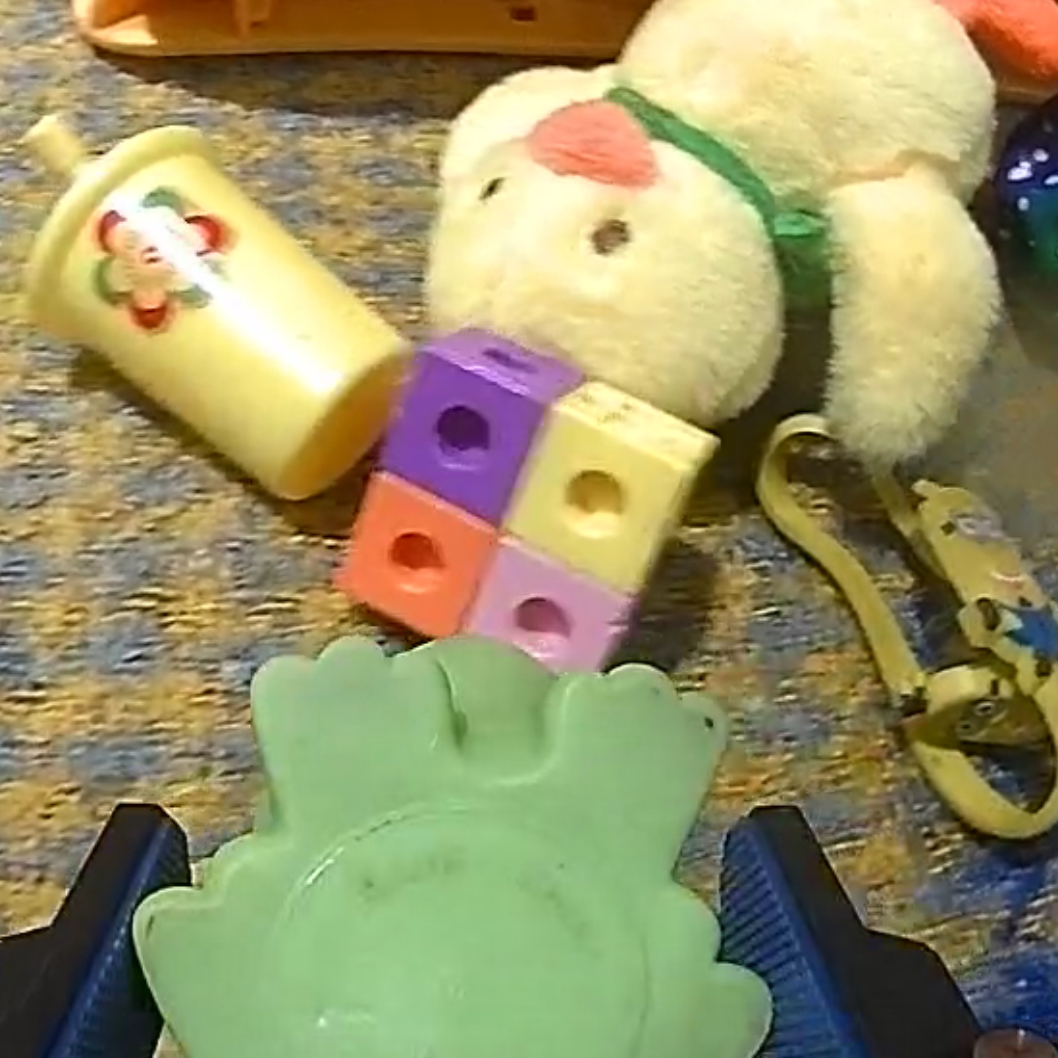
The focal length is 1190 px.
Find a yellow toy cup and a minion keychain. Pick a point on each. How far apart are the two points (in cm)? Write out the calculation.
Yellow toy cup: pixel (160, 270), depth ≈ 16.7 cm
Minion keychain: pixel (1039, 681), depth ≈ 14.6 cm
Offset across the image ≈ 13.5 cm
Depth offset = 16.7 - 14.6 = 2.1 cm
Distance = √(offset across the image² + depth offset²) = √(13.5² + 2.1²) = 13.7 cm
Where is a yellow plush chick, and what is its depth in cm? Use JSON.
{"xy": [781, 141], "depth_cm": 17.2}
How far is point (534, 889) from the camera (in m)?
0.094
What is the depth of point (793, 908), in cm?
9.6
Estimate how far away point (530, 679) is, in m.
0.106
